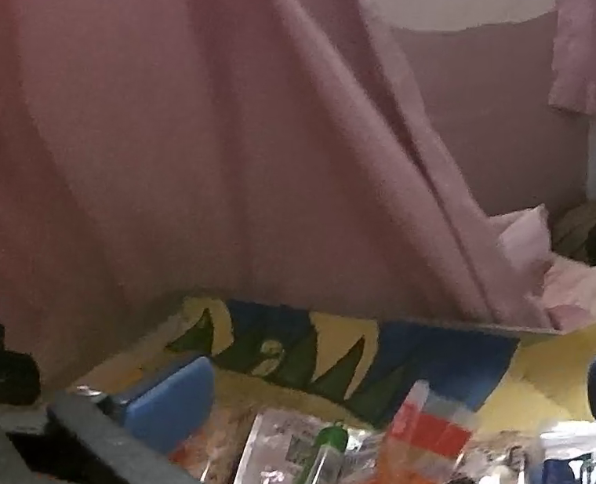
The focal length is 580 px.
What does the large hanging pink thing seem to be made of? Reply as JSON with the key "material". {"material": "fabric"}
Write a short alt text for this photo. A painted tray of small packets and other items in front of a hanging pink cloth.
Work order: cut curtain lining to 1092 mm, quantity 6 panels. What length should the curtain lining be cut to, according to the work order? The curtain lining should be cut to 1092 mm.
how far away is the orange-red pouch at pixel column 418, row 448 from the camera in this shot
Tell me briefly. Looks like 216 mm.
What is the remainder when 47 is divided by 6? The remainder is 5.
Is distance camera to the spot at pixel column 558, row 450 smaller than 120 mm? True or false? False
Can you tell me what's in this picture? A pink cloth hangs behind a tray painted in blue, green and yellow, which holds shiny packets, a green-capped tube and other small items, with part of a gripper at the lower left.
What's the distance from my viewpoint to the green tube at pixel column 320, row 467? Tell me briefly. The depth is 287 mm.
Camera distance of the spot at pixel column 321, row 353? Tell me briefly. Estimated at 409 mm.
